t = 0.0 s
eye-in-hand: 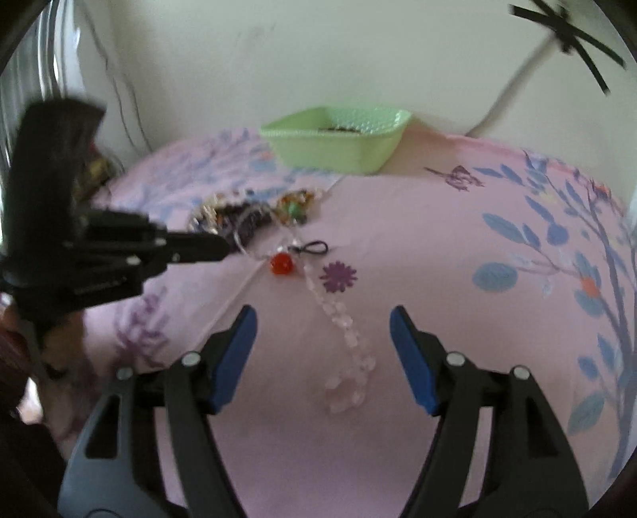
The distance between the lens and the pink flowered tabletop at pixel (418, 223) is 0.196 meters.
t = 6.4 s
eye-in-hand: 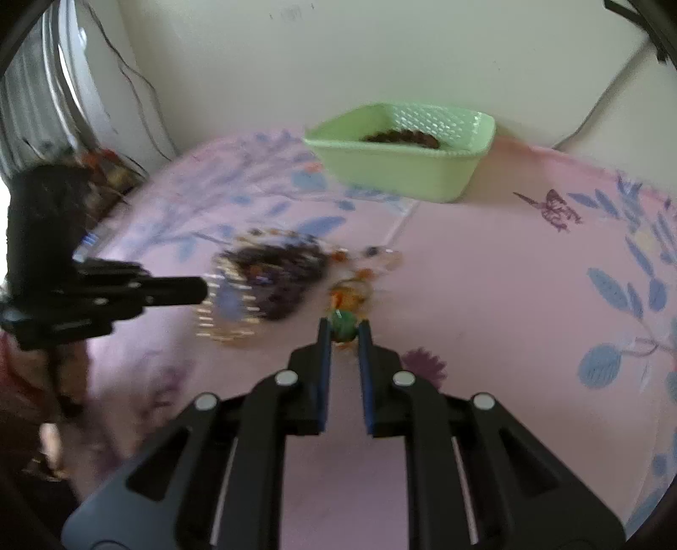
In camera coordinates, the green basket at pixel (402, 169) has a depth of 0.196 meters.
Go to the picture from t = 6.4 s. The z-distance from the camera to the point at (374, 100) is 0.317 meters.
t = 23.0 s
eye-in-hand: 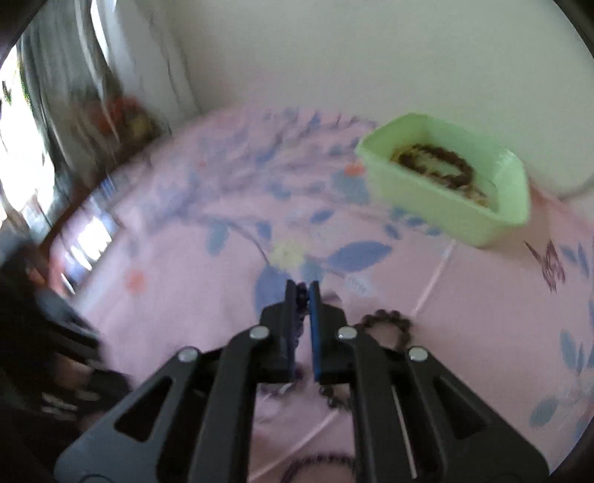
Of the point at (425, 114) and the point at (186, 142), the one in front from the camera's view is the point at (425, 114).
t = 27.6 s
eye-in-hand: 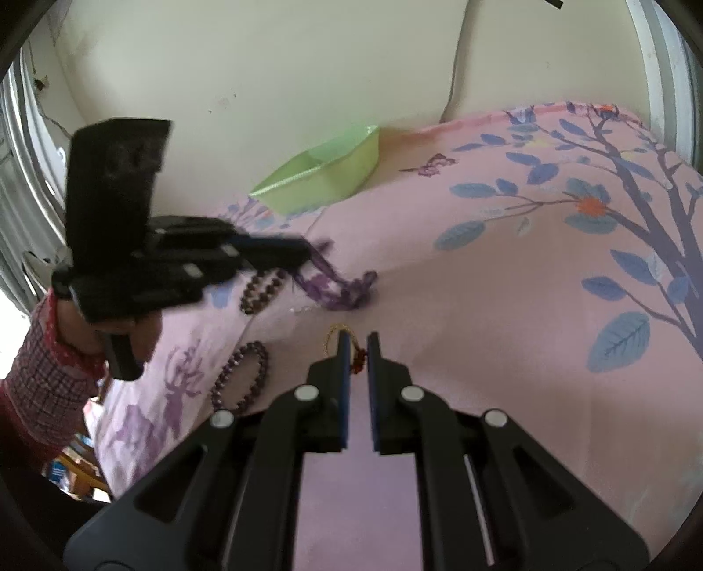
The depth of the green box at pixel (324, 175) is 0.293 meters.
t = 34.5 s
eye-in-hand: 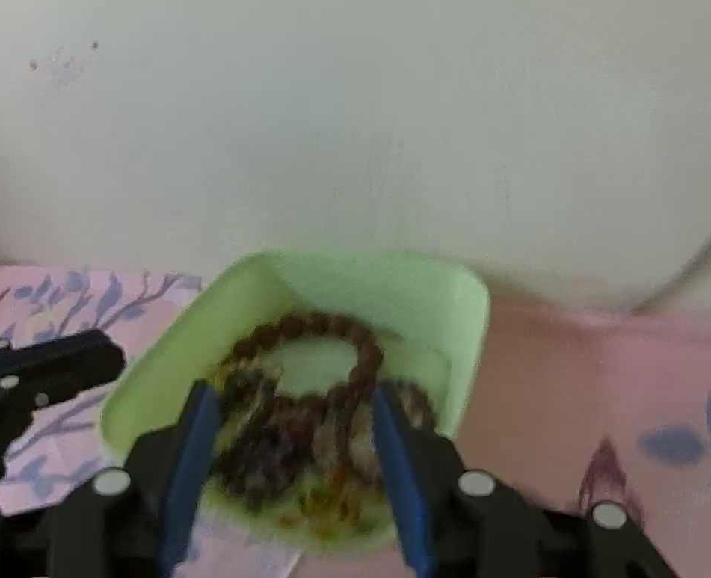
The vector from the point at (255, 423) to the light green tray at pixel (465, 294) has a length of 0.135 meters.
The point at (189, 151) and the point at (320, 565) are 0.256 meters apart.
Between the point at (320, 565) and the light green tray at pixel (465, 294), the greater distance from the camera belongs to the light green tray at pixel (465, 294).
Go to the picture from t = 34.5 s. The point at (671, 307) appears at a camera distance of 0.233 meters.
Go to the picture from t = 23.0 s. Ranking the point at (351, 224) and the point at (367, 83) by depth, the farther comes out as the point at (367, 83).
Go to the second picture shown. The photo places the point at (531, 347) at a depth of 0.111 meters.
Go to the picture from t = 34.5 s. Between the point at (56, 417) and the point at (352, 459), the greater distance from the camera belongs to the point at (56, 417).
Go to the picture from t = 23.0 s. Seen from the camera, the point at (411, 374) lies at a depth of 0.058 meters.
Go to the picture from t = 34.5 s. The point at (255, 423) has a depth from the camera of 0.242 meters.
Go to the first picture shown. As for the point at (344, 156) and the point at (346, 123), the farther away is the point at (346, 123).
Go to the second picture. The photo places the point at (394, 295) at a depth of 0.155 meters.
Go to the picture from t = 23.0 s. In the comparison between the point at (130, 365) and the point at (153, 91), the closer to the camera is the point at (130, 365).
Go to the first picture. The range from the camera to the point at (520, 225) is 0.178 meters.
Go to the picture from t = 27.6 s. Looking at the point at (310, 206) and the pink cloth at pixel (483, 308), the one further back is the point at (310, 206).
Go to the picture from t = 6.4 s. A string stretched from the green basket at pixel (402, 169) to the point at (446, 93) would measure 0.176 meters.
